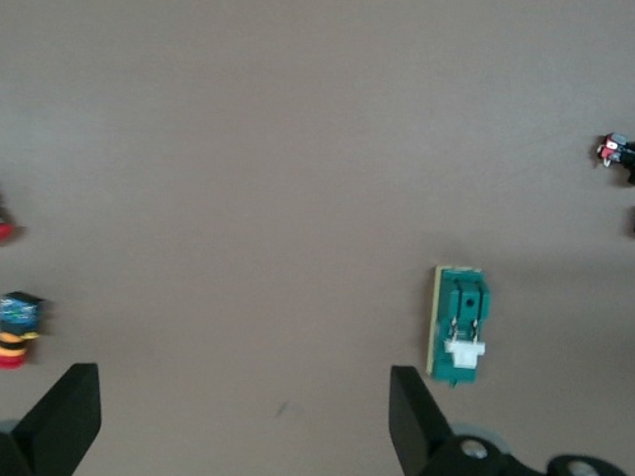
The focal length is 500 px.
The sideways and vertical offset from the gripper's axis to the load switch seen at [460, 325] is 20.3cm to the right and 9.2cm down.
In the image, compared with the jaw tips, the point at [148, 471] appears lower.
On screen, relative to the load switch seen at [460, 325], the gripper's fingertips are lower.
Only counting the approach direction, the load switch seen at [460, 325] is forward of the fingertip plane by 34.2cm.
